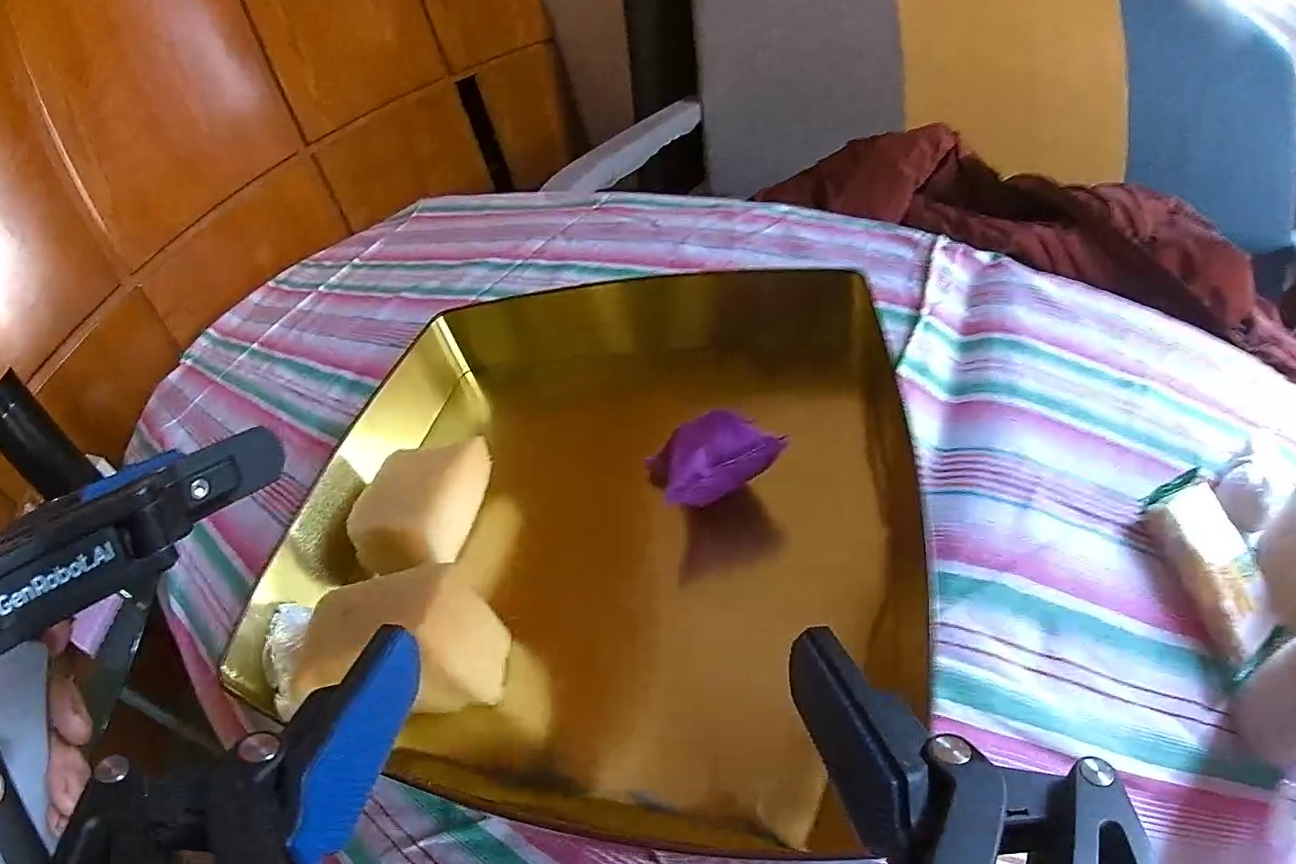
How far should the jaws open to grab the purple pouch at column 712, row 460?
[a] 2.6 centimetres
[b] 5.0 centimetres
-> b
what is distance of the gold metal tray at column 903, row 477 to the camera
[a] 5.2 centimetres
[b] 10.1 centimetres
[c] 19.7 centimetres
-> c
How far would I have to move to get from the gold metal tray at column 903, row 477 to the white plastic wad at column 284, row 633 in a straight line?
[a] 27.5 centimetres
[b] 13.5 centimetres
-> a
